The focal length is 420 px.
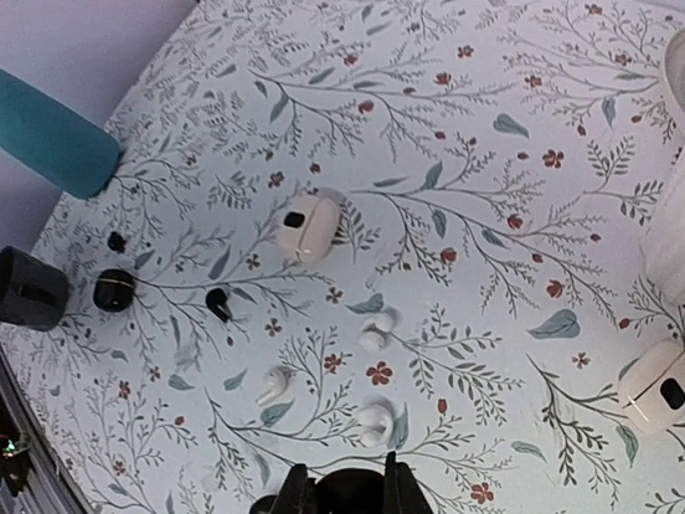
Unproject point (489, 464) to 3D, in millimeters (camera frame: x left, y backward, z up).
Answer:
(-90, -227, -127)

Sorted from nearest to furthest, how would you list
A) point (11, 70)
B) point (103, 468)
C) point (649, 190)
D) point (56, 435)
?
point (649, 190) → point (103, 468) → point (56, 435) → point (11, 70)

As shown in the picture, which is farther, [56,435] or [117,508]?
[56,435]

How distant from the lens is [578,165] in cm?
27.2

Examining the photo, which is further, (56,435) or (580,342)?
(56,435)

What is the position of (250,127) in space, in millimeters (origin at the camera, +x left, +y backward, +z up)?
(96, -419, 135)

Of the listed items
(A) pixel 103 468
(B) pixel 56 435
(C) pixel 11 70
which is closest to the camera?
(A) pixel 103 468

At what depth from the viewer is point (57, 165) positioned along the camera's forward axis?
434mm

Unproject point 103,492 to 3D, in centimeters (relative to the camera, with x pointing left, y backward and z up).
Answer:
(23.6, -32.7, -23.0)

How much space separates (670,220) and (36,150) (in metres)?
0.59

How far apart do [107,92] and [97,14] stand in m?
0.14

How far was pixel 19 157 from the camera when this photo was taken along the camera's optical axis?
0.40 meters

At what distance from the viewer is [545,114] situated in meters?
0.30

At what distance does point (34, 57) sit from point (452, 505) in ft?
2.47

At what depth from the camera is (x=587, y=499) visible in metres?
0.20

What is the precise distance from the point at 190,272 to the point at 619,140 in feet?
1.25

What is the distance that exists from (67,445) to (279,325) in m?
0.30

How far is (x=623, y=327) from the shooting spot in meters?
0.22

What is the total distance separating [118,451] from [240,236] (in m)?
0.24

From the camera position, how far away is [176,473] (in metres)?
0.30

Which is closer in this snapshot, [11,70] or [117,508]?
[117,508]

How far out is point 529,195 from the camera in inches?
11.05

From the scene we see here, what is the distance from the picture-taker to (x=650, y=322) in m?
0.22
